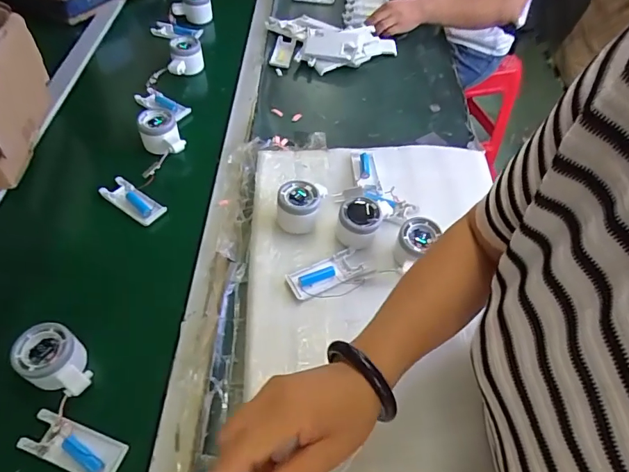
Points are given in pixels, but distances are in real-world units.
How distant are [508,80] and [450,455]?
132.7cm

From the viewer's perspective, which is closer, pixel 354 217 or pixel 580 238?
pixel 580 238

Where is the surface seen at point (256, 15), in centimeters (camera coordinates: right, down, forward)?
(-14.0, -53.0, 104.9)

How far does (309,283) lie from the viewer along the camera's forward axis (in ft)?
1.864

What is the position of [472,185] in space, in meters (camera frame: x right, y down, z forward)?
(0.278, -0.089, 0.764)

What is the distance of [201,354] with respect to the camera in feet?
1.644

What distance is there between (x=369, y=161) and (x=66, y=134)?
1.901 ft

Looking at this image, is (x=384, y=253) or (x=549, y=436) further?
(x=384, y=253)

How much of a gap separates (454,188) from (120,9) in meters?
0.868

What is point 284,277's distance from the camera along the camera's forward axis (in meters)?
0.572

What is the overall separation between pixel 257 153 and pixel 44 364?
1.379 ft

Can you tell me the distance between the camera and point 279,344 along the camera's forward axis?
1.703 ft

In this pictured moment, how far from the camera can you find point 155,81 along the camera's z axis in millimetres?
825

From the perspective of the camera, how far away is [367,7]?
104.4 cm

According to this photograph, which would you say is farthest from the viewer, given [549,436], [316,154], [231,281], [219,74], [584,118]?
[219,74]

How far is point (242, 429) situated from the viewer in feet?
0.880

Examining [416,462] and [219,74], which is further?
[219,74]

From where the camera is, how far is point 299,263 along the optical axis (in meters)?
0.590

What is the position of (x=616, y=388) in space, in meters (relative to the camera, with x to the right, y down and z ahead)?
(0.153, 0.077, 0.221)

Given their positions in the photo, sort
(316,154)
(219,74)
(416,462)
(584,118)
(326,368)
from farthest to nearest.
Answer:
1. (219,74)
2. (316,154)
3. (416,462)
4. (326,368)
5. (584,118)

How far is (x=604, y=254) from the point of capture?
236 millimetres

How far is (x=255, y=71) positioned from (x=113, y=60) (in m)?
0.389

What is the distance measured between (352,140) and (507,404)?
1.800ft
